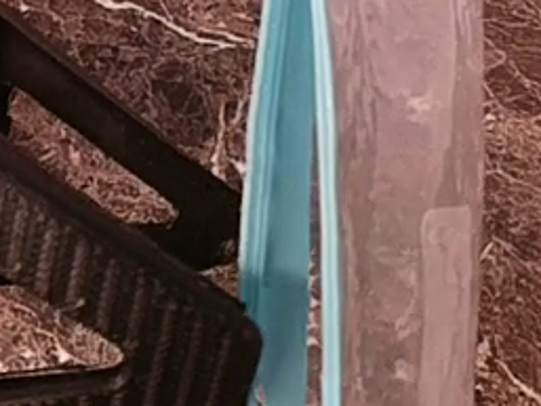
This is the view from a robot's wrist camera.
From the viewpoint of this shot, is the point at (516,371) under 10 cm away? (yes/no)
No.
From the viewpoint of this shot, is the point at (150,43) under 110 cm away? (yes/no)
Yes.
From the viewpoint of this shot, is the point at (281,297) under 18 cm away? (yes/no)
Yes.
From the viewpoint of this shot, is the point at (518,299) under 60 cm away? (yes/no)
Yes.
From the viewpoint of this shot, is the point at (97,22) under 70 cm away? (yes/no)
Yes.
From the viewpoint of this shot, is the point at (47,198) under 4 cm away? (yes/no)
No.
